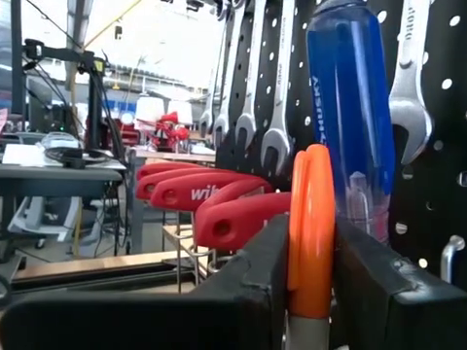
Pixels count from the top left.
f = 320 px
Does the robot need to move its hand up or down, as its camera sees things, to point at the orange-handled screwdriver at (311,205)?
Go up to aim at the orange-handled screwdriver at (311,205).
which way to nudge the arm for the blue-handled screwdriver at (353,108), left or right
I'm going with right.
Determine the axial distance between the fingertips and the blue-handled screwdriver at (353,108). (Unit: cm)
The blue-handled screwdriver at (353,108) is 1.4 cm ahead.
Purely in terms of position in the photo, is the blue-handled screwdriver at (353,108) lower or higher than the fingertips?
In the photo, the blue-handled screwdriver at (353,108) appears higher than the fingertips.
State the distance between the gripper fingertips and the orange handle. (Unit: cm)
The gap is 2.1 cm.
